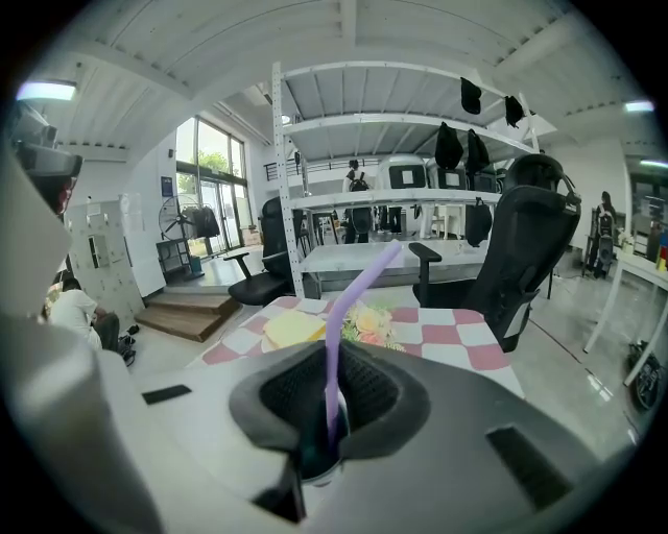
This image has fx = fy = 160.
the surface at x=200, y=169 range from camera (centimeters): 319
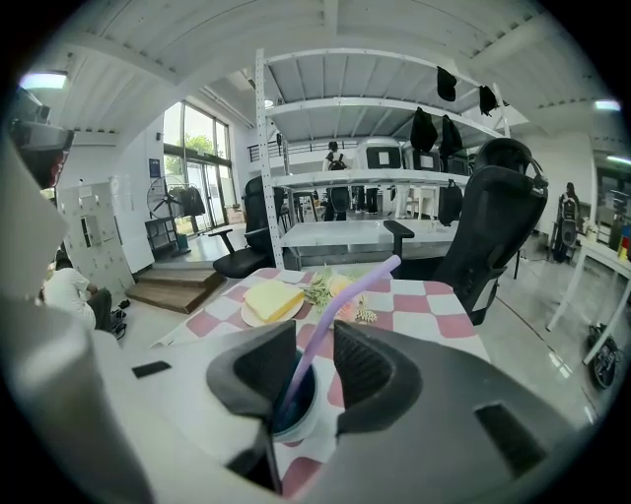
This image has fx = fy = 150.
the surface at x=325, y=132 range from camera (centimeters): 103
